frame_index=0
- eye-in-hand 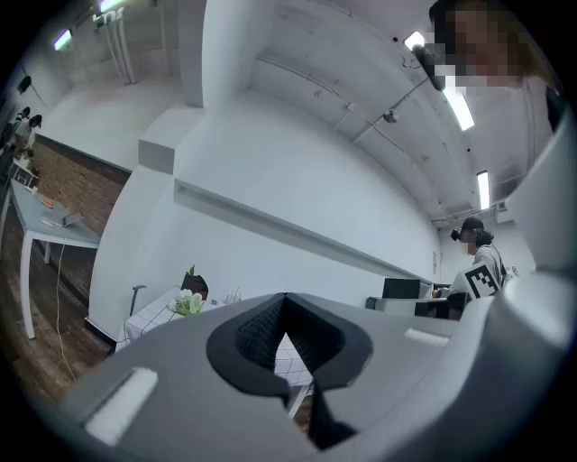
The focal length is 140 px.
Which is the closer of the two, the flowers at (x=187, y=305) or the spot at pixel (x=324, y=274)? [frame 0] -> flowers at (x=187, y=305)
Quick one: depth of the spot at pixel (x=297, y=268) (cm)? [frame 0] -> 122.1
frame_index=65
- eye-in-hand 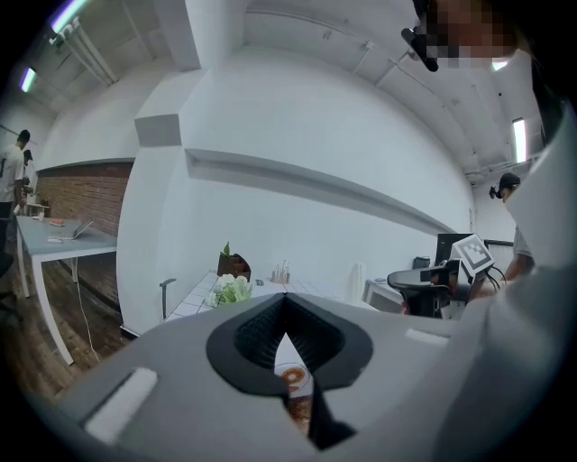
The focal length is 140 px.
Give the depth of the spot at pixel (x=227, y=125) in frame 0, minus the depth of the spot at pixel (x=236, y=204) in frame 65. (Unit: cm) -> 19.4
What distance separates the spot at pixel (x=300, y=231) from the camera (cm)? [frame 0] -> 126.4
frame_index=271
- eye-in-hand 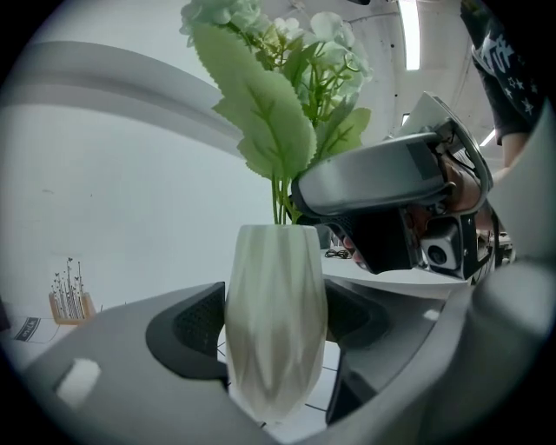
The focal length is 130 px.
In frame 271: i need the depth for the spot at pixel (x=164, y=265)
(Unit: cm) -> 36.0
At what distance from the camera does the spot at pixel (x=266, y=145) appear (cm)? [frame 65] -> 77.8
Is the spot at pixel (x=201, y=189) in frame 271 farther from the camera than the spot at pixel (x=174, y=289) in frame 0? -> nope
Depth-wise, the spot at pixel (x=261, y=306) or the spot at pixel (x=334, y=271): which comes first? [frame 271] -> spot at pixel (x=261, y=306)
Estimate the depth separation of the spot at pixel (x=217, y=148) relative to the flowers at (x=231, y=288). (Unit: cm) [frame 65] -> 31.1
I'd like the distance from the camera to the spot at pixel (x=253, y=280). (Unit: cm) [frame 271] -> 6.4
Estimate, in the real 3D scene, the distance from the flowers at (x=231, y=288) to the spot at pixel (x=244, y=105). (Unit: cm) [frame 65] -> 114.9
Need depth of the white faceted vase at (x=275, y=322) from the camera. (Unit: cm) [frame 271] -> 5.9
